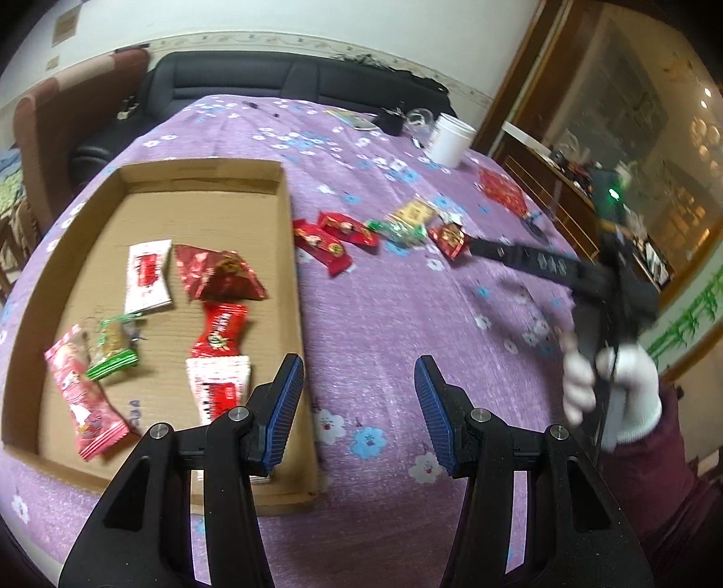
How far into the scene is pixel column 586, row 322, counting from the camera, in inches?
6.3 in

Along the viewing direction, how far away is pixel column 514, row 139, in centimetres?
118.5 cm

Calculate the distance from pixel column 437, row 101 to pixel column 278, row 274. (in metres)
1.684 m

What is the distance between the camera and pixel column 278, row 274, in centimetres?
21.8 cm

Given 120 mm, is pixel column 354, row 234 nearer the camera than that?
Nope

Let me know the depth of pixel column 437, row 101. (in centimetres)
132.8 cm

